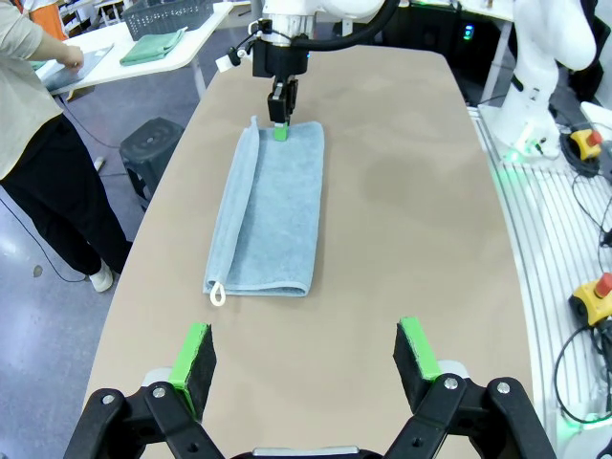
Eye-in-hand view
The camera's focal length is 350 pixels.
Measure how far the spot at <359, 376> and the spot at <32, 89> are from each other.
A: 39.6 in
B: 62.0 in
A: 39.6 in
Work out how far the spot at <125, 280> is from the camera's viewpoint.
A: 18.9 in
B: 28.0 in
A: 18.9 in
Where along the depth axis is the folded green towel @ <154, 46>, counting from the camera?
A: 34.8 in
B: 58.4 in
A: 34.8 in
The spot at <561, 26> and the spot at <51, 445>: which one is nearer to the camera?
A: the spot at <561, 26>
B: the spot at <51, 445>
A: the spot at <561, 26>
